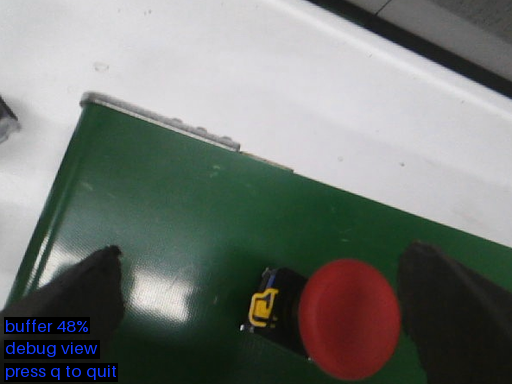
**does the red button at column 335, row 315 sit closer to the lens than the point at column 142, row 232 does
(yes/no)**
yes

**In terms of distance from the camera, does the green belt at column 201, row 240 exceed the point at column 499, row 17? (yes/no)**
no

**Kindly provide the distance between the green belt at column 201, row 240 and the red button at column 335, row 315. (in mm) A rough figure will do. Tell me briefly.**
Close to 88mm.

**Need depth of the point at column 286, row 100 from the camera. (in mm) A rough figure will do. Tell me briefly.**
About 313mm from the camera.

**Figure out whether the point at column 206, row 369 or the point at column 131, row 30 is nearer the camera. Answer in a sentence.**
The point at column 206, row 369 is closest.

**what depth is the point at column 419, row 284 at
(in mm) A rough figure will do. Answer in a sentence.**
That's 100mm.

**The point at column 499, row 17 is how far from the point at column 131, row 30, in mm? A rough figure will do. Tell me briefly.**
Looks like 257mm.

